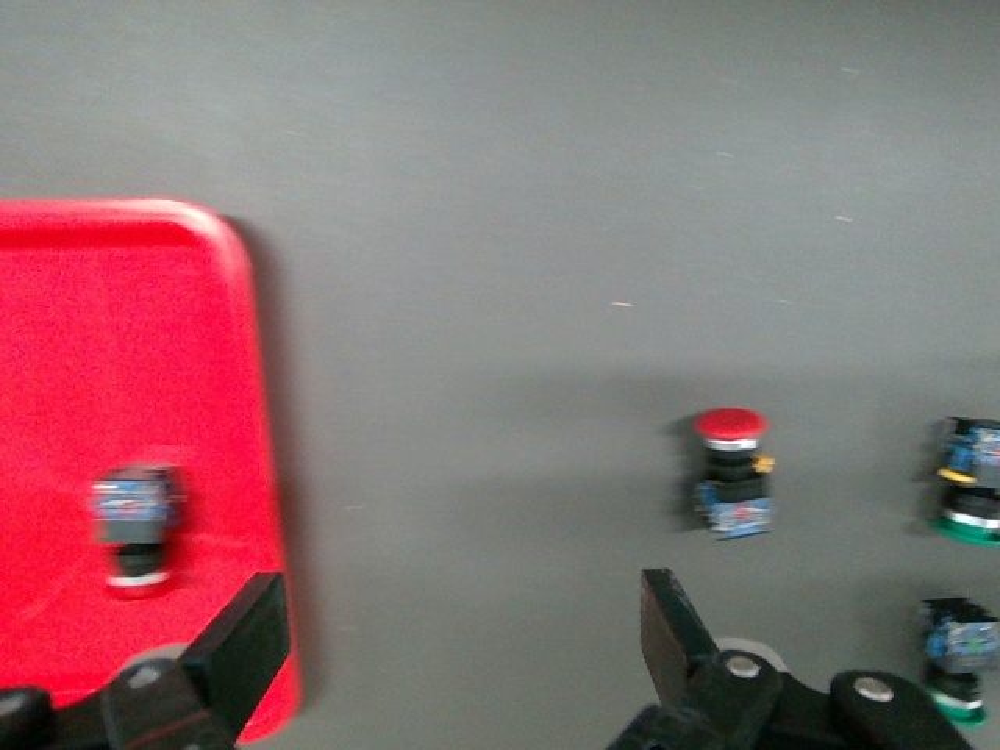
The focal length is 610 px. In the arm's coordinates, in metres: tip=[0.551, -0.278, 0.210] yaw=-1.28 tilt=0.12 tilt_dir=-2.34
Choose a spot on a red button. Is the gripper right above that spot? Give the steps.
Red button: at (138, 524)
Where the gripper would land: (468, 418)
Gap right in the image ~ -0.189 m
Gap up in the image ~ -0.047 m
Image right, in the arm's axes = (cos(yaw), sin(yaw)) = (cos(-1.28), sin(-1.28)) = (0.287, -0.958)
Image up, in the arm's axes = (-sin(yaw), cos(yaw)) = (0.958, 0.287)
Move = gap right * image right + gap up * image up = -0.189 * (0.287, -0.958) + (-0.047) * (0.958, 0.287) = (-0.099, 0.168) m
Target = tip + move = (0.551, -0.278) + (-0.099, 0.168) = (0.452, -0.110) m
Length of the move = sqrt((-0.099)**2 + 0.168**2) = 0.195 m
Lined up (within 0.02 m)? 0.195 >= 0.02, so no
